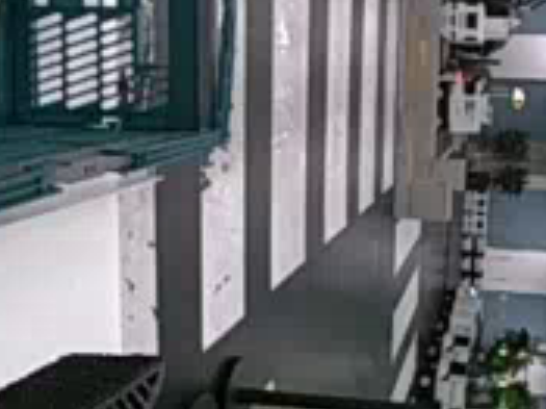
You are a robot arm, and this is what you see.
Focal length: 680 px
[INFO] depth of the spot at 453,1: 8.58 metres.
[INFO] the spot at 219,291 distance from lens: 2.81 metres.
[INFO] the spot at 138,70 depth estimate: 0.50 metres.
